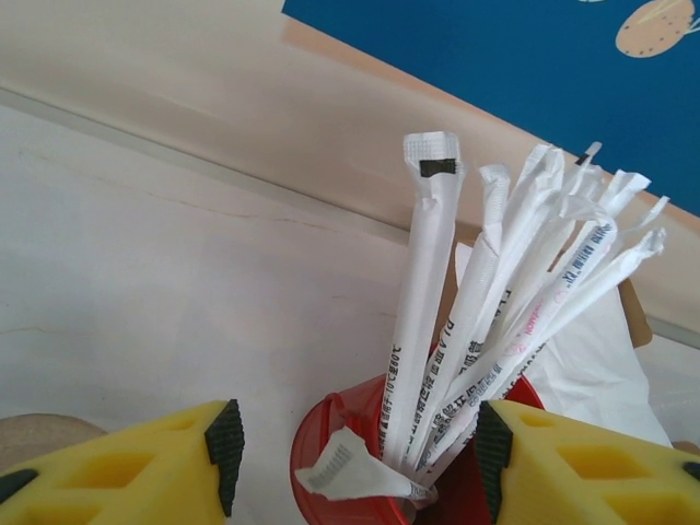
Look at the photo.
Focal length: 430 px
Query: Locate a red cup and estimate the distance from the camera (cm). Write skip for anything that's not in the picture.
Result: (x=341, y=421), 19.0 centimeters
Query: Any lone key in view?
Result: no
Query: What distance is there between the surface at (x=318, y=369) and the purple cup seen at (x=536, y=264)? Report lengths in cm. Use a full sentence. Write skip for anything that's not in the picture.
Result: skip
